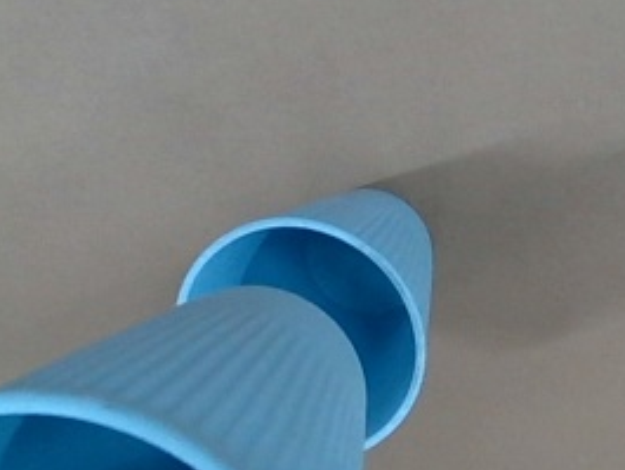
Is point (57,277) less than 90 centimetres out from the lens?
Yes.

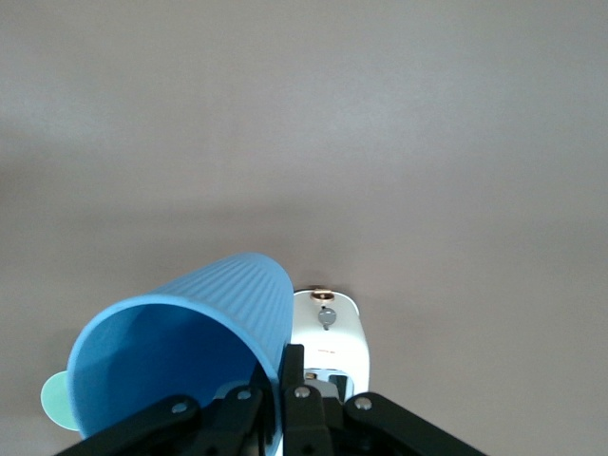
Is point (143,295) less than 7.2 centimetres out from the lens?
No.

